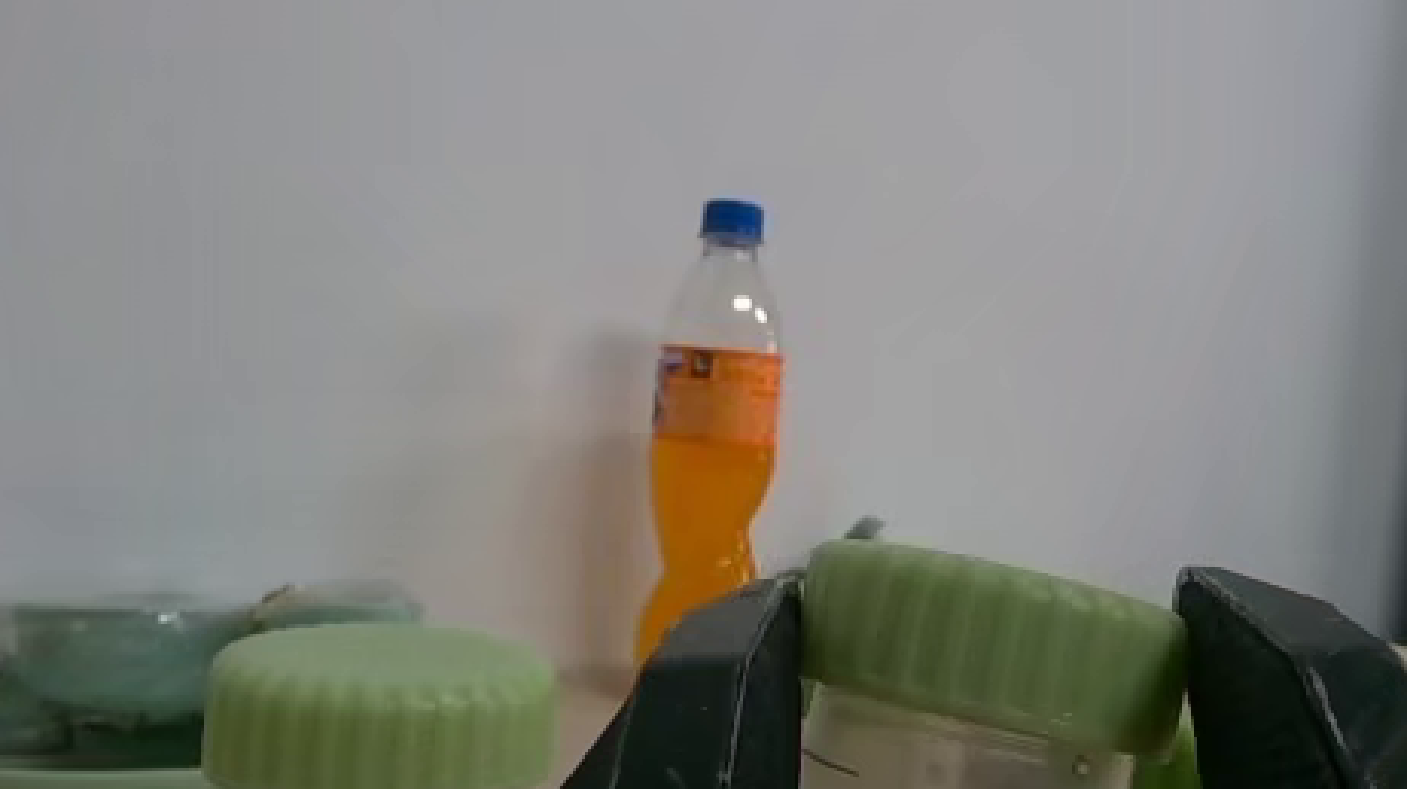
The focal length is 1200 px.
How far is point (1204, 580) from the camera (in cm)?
10.1
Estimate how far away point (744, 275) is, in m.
0.593
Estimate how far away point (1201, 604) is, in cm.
10.2
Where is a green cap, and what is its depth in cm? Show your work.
Pixel: (360, 717)
Edges: (208, 717), (552, 717)
Size in the image = 552 - 208 = 344 px
Physical size ≈ 3.2 cm
Depth = focal length * physical size / size in the image = 1200 * 3.2 / 344 = 11.2 cm
